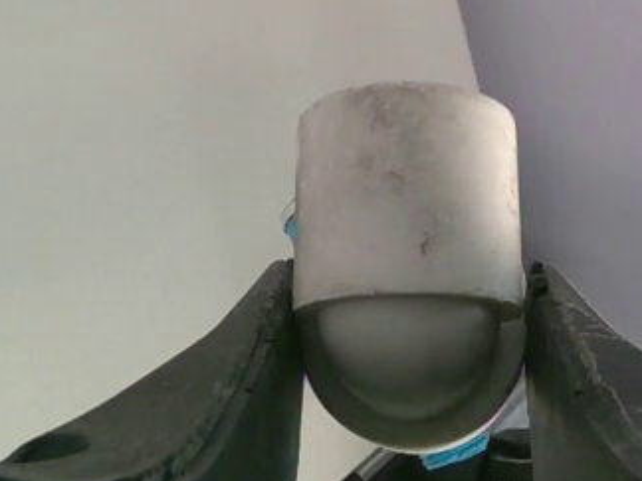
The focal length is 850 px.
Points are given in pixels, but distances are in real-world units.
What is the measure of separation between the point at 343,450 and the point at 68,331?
0.23 m

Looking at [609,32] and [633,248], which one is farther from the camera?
[633,248]

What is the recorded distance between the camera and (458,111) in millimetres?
123

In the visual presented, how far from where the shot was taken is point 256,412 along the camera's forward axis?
3.66 inches

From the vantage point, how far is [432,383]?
4.80 inches

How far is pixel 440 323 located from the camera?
0.389 feet

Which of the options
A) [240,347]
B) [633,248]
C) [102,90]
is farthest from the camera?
[633,248]

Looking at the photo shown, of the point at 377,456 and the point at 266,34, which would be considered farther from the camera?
the point at 377,456

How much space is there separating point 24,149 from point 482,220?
0.38 metres

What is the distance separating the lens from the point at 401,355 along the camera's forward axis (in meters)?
0.12

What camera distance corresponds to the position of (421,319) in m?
0.12

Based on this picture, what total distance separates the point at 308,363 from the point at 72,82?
1.261 feet

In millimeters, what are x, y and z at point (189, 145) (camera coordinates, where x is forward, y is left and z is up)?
(535, 79, 59)

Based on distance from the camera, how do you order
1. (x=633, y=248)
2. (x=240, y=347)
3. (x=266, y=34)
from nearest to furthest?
(x=240, y=347), (x=266, y=34), (x=633, y=248)

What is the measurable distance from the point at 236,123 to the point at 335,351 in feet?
1.49

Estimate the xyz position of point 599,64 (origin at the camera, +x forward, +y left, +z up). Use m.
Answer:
(0.798, -0.273, 0.172)

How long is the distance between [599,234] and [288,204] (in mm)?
403

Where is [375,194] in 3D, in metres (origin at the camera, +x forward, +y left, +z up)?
(0.120, -0.008, 0.007)

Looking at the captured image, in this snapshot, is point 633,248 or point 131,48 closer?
point 131,48

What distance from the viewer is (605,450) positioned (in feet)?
0.24

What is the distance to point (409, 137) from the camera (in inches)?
4.79

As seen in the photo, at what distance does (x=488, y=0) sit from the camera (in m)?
0.85
